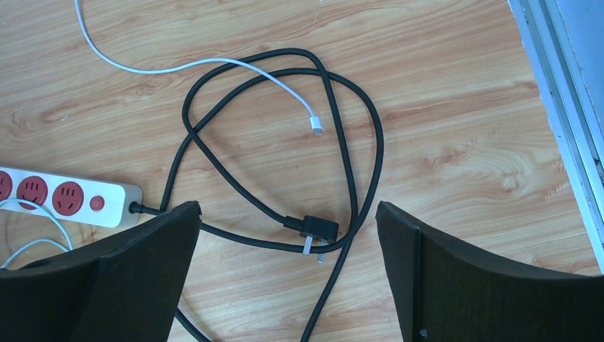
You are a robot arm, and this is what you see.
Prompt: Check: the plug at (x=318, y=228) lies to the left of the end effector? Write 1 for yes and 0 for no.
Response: 0

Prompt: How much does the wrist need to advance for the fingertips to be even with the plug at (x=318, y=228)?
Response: Around 60 millimeters

